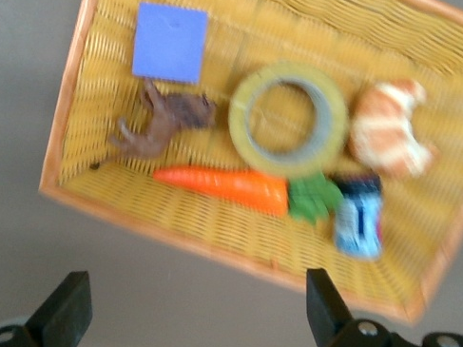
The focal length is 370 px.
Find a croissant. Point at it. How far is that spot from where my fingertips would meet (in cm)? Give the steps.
Where the fingertips would meet: at (199, 275), depth ≈ 16.4 cm
Croissant: at (383, 144), depth ≈ 35.0 cm
Forward = object depth - fingertip depth = 35.0 - 16.4 = 18.6 cm
Right of the fingertips ≈ 16.3 cm
Down from the fingertips ≈ -5.7 cm
Straight-line distance = √(forward² + right² + down²) = √(18.6² + 16.3² + (-5.7)²) = 25.4 cm
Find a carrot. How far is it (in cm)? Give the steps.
Position in the image: (262, 192)
Opposite edges: (170, 167), (287, 199)
Span in the image = √((287 - 170)² + (199 - 167)²) = 121 px
True span ≈ 12.4 cm
Distance = focal length × true span / span in the image = 370 × 12.4 / 121 = 37.9 cm
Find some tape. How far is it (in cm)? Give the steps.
Position in the image: (319, 151)
Opposite edges: (228, 120), (347, 120)
Span in the image = 347 - 228 = 119 px
True span ≈ 11.3 cm
Distance = focal length × true span / span in the image = 370 × 11.3 / 119 = 35.1 cm
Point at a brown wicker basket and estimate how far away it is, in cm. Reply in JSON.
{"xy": [281, 1], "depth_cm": 36.4}
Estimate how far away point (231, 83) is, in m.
0.38
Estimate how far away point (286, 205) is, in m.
0.37
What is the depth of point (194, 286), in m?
0.42
